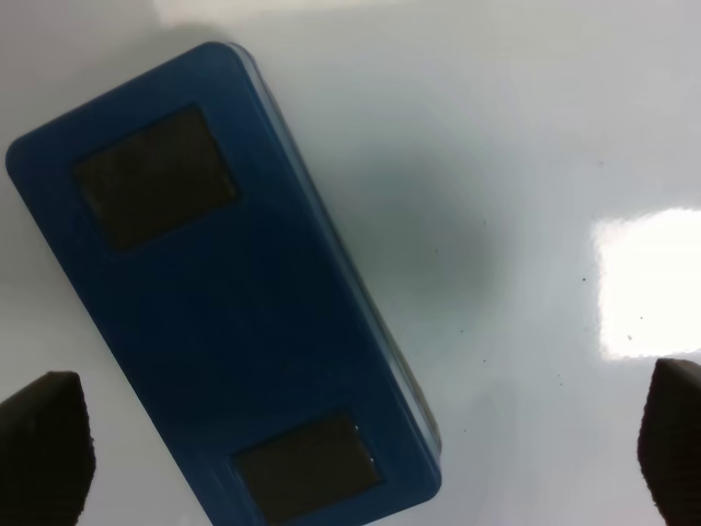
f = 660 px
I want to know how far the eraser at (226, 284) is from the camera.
Around 145 mm.
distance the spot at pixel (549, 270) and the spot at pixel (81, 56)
Looks like 123 mm.
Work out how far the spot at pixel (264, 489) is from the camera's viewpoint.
Roughly 155 mm.
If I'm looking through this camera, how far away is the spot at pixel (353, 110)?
It's roughly 156 mm from the lens.
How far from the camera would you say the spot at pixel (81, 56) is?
Depth: 158 mm.
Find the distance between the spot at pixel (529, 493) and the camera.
Approximately 174 mm.
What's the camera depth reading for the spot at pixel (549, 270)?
The spot at pixel (549, 270) sits about 161 mm away.
